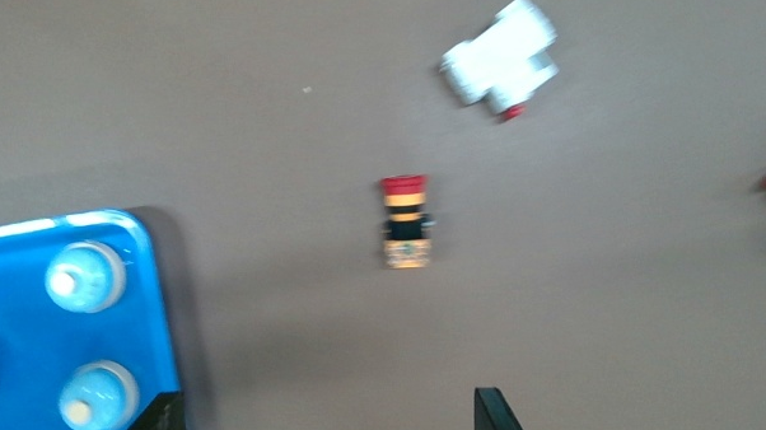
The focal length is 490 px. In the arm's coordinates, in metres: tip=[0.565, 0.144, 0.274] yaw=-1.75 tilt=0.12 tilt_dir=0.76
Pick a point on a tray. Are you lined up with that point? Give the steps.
Tray: at (3, 294)
Going straight down, the gripper lands at: (376, 271)
Gap right in the picture ≈ -0.356 m
Gap up in the picture ≈ -0.024 m
Picture right, in the arm's axes = (cos(yaw), sin(yaw)) = (cos(-1.75), sin(-1.75)) = (-0.178, -0.984)
Picture up, in the arm's axes = (-sin(yaw), cos(yaw)) = (0.984, -0.178)
Move = gap right · picture right + gap up · picture up = -0.356 · (-0.178, -0.984) + (-0.024) · (0.984, -0.178) = (0.040, 0.355) m
Target = tip + move = (0.565, 0.144) + (0.040, 0.355) = (0.605, 0.499) m
Length of the move = √(0.040² + 0.355²) = 0.357 m
Lined up (within 0.02 m)? 0.357 ≥ 0.02, so no
